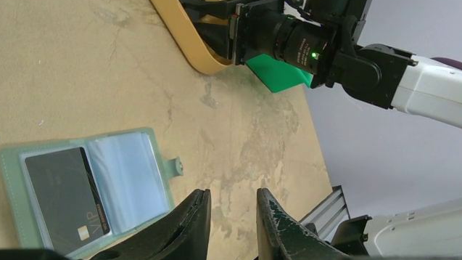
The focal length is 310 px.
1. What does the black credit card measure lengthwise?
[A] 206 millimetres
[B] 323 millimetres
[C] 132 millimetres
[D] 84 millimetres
[D]
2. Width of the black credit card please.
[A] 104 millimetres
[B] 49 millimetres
[B]
